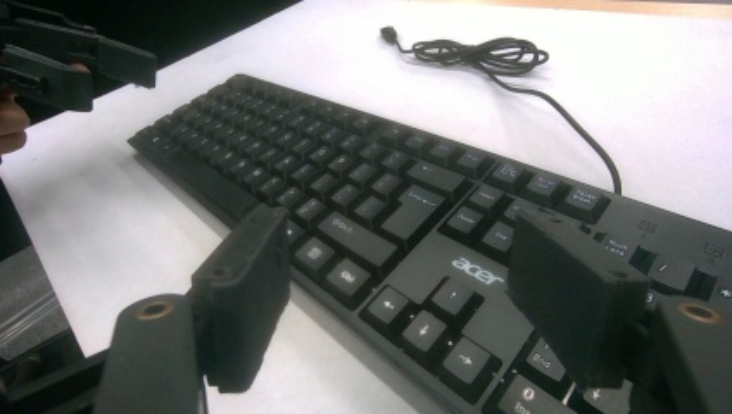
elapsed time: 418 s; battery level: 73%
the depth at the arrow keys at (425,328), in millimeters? 148
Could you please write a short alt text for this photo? A black computer keyboard with its coiled cable lies in view of a robot gripper.
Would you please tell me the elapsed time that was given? The elapsed time given is 418 s.
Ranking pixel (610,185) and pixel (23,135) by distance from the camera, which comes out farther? pixel (23,135)
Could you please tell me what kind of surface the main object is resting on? A white tabletop.
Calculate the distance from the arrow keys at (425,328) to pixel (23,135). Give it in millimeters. 321
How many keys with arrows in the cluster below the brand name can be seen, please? Four arrow keys.
